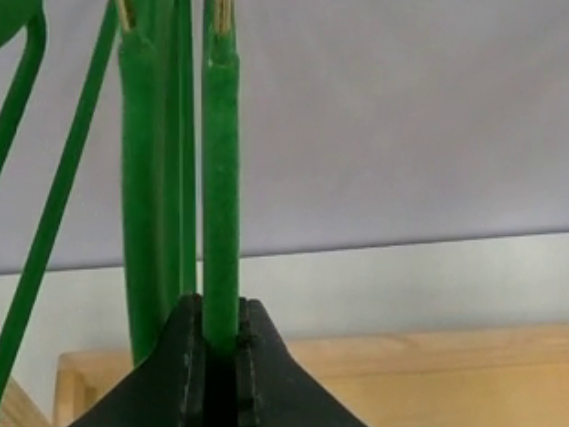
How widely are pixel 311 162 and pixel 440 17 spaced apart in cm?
15.9

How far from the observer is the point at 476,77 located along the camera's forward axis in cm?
49.8

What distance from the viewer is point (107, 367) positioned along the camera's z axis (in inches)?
22.03

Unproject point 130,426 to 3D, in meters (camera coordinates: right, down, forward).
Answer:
(-0.018, 0.024, 0.081)

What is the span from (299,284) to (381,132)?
183mm

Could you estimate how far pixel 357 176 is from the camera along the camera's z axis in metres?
0.584

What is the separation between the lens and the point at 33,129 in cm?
49.1

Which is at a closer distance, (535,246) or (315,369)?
(315,369)

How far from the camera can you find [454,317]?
25.50 inches

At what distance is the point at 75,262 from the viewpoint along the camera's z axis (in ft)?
2.138

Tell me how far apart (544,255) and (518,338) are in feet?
0.426

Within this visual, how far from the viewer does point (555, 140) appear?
22.56 inches

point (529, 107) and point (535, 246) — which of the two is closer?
point (529, 107)

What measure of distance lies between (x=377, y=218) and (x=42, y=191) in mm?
289

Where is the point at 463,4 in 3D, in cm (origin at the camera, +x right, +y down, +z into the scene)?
(10.8, -12.6, 43.8)

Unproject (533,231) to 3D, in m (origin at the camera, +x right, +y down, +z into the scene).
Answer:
(0.237, 0.018, 0.699)

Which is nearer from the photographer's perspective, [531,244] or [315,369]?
[315,369]

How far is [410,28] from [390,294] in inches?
11.02

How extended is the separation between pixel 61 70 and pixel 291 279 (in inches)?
11.85

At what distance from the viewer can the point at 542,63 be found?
0.494 metres

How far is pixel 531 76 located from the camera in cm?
50.4
